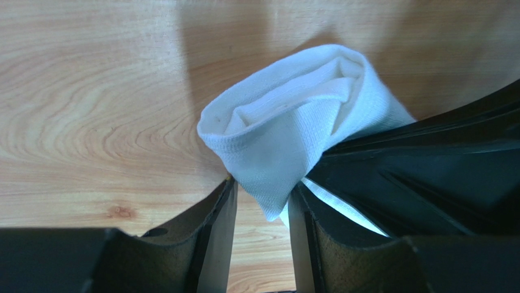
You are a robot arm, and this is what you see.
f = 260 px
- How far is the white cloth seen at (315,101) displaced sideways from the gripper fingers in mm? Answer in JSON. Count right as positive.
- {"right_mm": 22}
